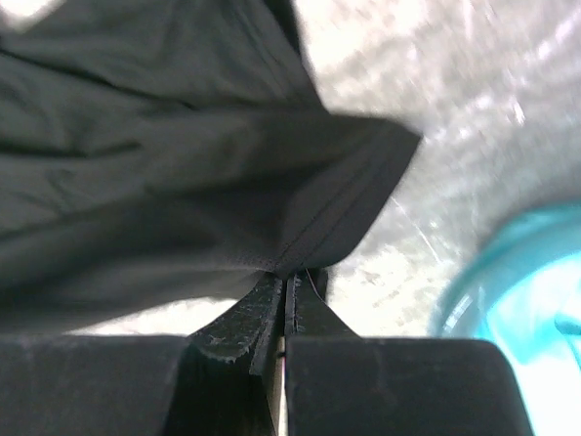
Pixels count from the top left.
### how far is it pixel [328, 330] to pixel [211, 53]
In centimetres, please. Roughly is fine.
20

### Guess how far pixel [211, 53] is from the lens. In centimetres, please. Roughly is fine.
23

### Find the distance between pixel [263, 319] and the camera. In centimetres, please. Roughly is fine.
9

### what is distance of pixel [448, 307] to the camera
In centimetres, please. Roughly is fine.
17

